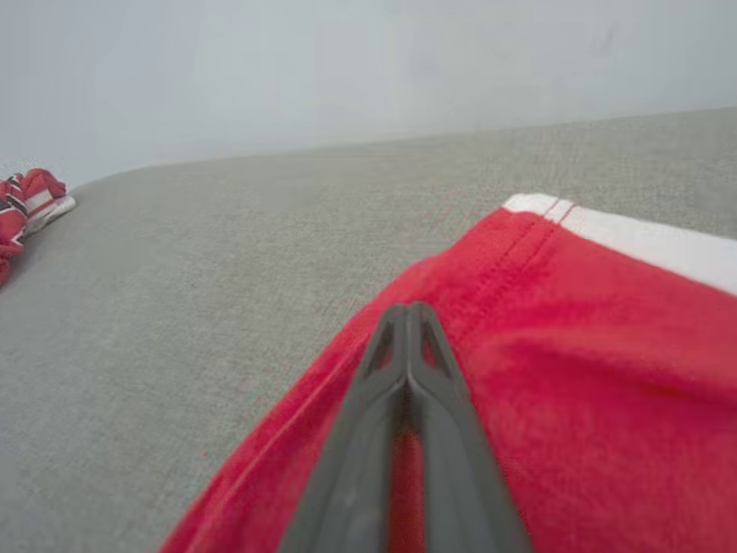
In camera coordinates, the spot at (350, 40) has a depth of 41.8 cm.
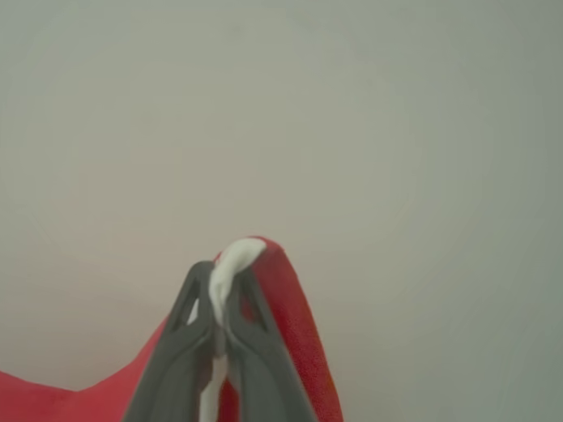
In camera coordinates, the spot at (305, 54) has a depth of 27.3 cm.
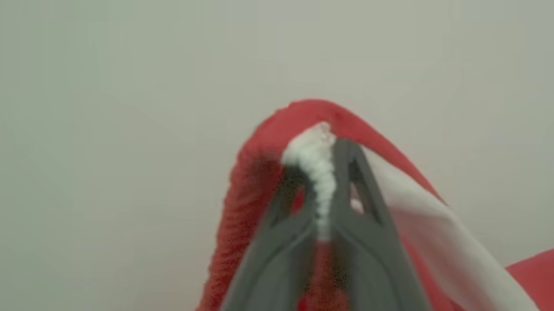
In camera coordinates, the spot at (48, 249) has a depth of 23.9 cm.
